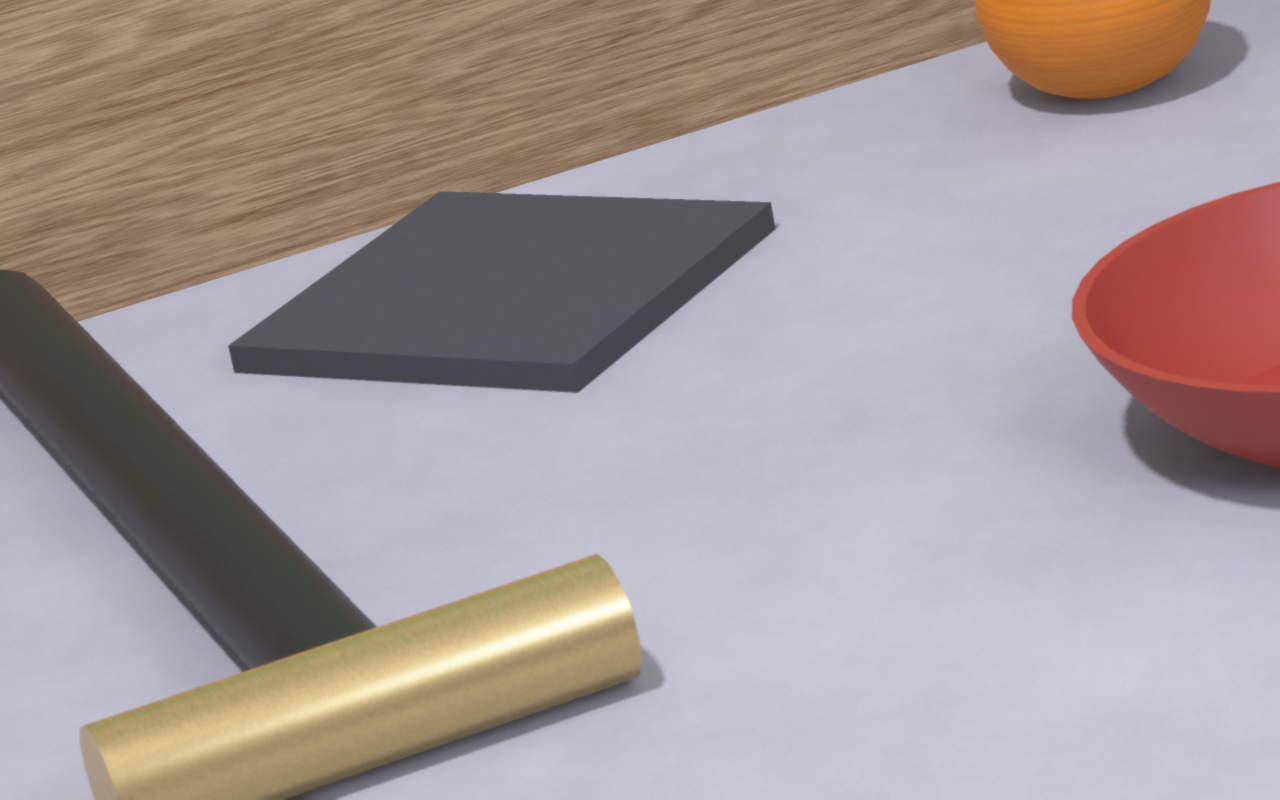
The segment joining the tile at (504, 290) and the spot at pixel (245, 772) has a length of 0.259 metres.
Straight-line distance, the hammer at (284, 609) to the spot at pixel (7, 343): 0.204 metres.
The tile at (504, 290) lies at roughly 1.167 metres from the camera.
Looking through the camera, the hammer at (284, 609) is about 0.973 metres away.
Compared with the spot at pixel (49, 463), the spot at pixel (381, 225) is farther from the lens by 0.487 metres.
Between the spot at pixel (534, 174) and the spot at pixel (7, 343), the object deeper in the scene is the spot at pixel (534, 174).
Seen from the camera, the spot at pixel (319, 241) lies at a depth of 1.616 metres.
